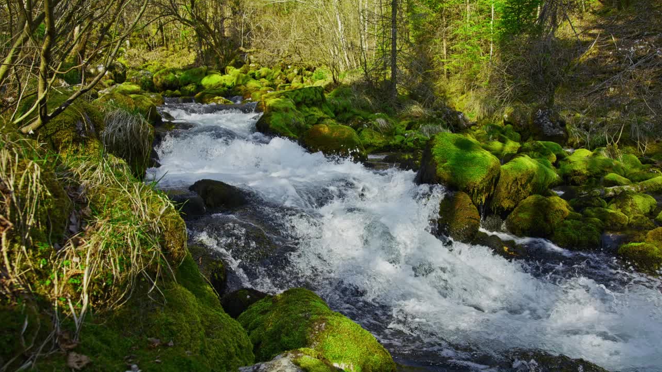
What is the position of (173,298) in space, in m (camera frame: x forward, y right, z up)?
(2.35, -0.92, -0.65)

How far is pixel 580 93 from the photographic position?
17873 mm

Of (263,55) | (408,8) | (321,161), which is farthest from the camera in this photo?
(263,55)

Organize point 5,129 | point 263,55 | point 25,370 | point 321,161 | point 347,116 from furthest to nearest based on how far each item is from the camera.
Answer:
point 263,55, point 347,116, point 321,161, point 5,129, point 25,370

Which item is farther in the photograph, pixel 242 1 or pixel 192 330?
pixel 242 1

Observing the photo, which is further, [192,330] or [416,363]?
[416,363]

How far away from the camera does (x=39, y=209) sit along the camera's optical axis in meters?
1.94

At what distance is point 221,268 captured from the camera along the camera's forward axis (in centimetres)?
528

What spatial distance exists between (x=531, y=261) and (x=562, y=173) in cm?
508

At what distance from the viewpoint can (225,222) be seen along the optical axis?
6869 mm

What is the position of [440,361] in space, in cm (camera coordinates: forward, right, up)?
(447, 121, -194)

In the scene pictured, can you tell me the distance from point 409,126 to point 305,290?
44.6 feet

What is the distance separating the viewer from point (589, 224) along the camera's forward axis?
7944 millimetres

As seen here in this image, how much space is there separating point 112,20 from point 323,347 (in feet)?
9.71

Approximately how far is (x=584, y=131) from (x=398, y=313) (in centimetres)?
1327

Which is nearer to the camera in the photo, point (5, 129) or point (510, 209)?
point (5, 129)

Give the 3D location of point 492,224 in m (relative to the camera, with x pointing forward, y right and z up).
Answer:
(8.47, 3.38, -0.81)

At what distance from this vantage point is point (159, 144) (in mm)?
11673

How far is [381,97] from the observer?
20.6m

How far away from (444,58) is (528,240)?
1819 cm

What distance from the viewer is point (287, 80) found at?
2675 cm

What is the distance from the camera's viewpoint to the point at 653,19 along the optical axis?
1283 centimetres

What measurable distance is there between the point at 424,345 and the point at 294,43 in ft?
85.8
